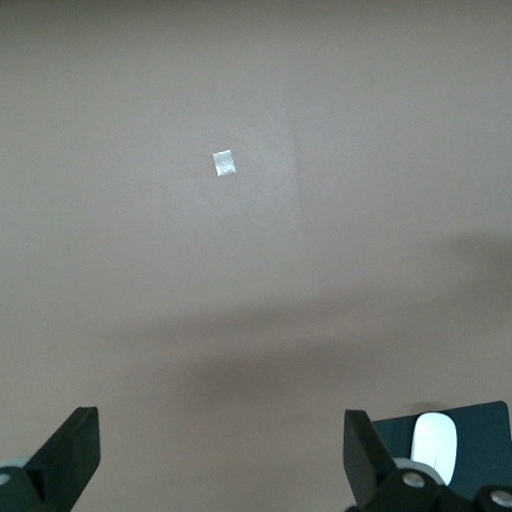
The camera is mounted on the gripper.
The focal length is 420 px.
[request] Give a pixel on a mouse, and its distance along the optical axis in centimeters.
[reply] [435, 442], 56.3 cm
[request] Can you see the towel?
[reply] No.
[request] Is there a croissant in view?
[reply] No.
